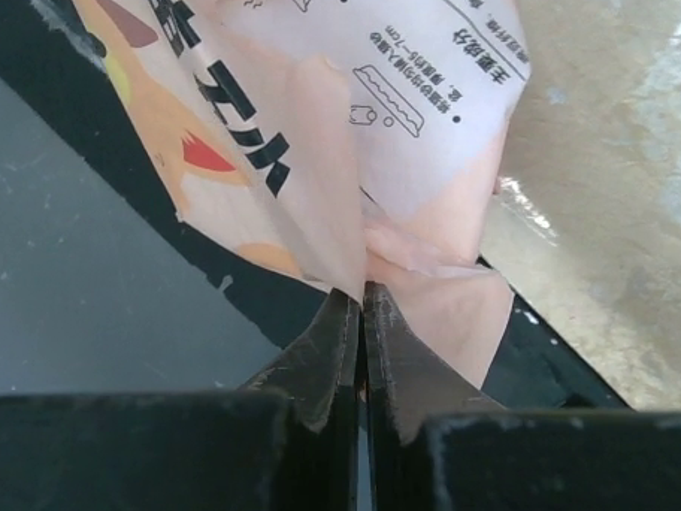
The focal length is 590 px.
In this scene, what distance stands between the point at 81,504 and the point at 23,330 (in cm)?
37.4

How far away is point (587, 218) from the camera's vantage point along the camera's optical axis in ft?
0.82

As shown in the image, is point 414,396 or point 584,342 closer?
point 414,396

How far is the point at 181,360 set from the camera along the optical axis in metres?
0.34

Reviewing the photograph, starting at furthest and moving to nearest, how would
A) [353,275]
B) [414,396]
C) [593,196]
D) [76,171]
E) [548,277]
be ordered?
[76,171]
[548,277]
[593,196]
[353,275]
[414,396]

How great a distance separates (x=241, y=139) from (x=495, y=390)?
21.7 centimetres

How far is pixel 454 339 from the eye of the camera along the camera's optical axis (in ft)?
0.49

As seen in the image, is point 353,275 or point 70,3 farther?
point 70,3

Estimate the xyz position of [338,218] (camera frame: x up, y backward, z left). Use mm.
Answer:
(8, -132, 0)

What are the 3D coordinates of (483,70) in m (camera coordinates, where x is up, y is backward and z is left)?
(0.048, -0.148, -0.037)

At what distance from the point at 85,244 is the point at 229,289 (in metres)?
0.09

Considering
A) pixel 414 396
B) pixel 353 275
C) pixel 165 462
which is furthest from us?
pixel 353 275

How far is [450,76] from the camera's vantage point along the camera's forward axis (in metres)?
0.15

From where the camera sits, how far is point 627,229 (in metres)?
0.25

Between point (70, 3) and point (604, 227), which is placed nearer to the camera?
point (604, 227)

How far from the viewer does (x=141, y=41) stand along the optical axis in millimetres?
134

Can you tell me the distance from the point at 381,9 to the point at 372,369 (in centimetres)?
9.8

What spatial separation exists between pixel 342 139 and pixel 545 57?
5.41 inches

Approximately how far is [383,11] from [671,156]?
5.89 inches

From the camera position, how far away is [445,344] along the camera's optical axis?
149 millimetres

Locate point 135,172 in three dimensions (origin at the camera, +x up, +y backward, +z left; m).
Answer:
(0.041, -0.295, 0.102)

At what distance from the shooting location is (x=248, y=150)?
0.12 metres

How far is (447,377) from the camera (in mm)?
88
